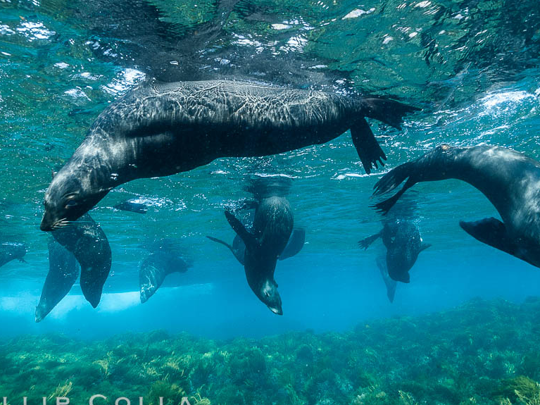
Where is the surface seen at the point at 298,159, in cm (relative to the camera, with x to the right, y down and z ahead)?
(112, -160, 1168)

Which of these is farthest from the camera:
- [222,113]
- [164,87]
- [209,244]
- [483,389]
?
[209,244]

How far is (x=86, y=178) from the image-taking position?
3188 mm

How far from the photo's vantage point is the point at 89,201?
3156mm

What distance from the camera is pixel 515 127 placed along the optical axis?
10658mm

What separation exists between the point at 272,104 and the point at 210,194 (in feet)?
38.2

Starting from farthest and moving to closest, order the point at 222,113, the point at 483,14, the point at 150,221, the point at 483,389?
1. the point at 150,221
2. the point at 483,389
3. the point at 483,14
4. the point at 222,113

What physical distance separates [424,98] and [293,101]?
6.16 m

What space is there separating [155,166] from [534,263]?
4.67m

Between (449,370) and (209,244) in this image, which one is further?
(209,244)

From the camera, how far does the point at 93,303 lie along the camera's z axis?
7.86 meters

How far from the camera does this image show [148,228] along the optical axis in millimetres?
20767

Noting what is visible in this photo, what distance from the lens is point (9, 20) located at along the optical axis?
5.42 meters

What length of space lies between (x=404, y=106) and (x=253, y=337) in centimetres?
2689

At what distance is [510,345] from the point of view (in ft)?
46.2

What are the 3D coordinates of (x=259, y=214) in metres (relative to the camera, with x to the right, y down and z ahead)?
(-0.30, 0.38, 9.11)

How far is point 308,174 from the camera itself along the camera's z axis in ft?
44.1

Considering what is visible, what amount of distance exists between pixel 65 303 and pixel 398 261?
3573 inches

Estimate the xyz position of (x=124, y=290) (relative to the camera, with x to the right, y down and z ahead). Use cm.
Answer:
(-2641, 1615, 5566)

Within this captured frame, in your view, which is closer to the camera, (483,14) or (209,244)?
(483,14)

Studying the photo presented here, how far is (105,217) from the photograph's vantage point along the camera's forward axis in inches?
683

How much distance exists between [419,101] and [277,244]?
5727 millimetres
